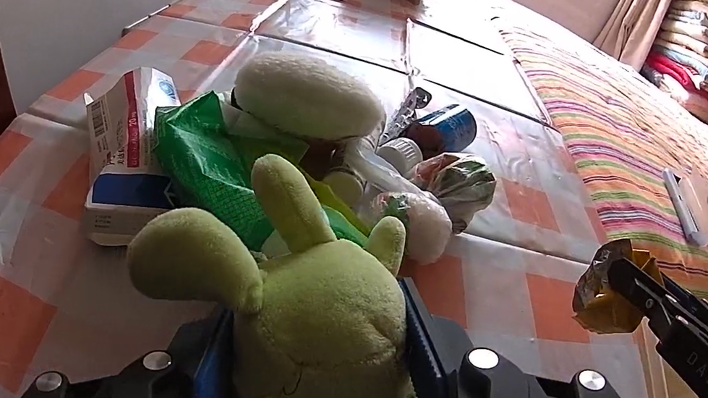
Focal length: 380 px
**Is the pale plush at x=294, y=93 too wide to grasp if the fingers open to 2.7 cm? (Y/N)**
Y

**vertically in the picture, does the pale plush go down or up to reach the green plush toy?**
down

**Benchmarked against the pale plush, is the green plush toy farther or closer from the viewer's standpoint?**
closer

